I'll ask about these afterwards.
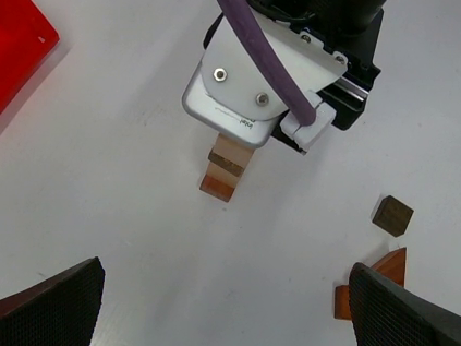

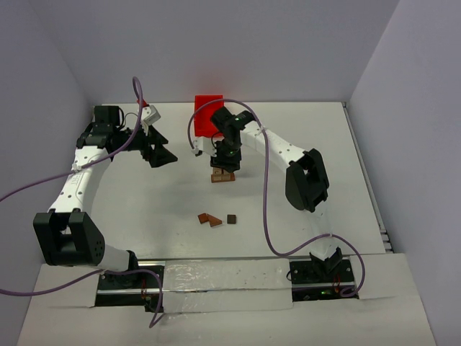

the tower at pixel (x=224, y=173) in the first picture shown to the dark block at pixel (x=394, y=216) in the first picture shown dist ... 6.9 inches
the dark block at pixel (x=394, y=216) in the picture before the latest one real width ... 1.4 inches
